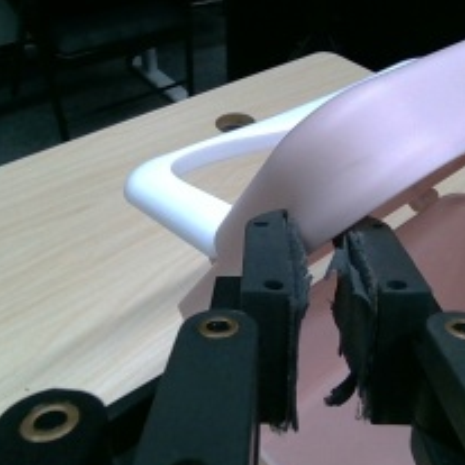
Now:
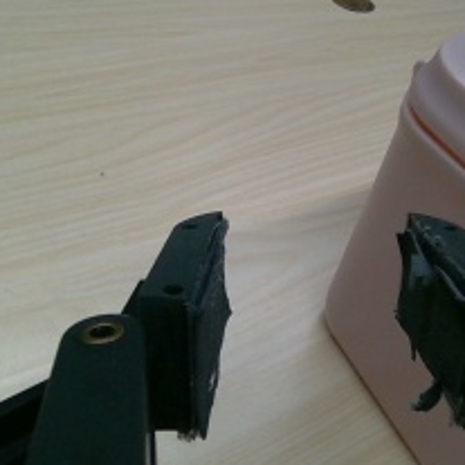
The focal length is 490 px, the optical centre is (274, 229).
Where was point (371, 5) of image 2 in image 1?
[252, 120]
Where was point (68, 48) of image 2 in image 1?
out of view
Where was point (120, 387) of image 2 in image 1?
on the gripper
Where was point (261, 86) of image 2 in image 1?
[159, 248]
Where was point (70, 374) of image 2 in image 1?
on the gripper
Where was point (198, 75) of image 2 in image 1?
[102, 252]
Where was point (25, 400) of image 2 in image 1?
on the gripper
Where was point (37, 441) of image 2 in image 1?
on the gripper
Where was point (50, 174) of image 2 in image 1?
out of view
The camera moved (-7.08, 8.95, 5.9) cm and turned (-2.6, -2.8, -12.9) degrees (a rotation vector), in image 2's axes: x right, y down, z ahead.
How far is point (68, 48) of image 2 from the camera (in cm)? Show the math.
In image 1: out of view, so can't triangulate
Estimated depth ≈ 37.4 cm
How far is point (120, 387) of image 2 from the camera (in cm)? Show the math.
In image 1: it moves with the camera, so can't triangulate
Estimated depth ≈ 5.9 cm
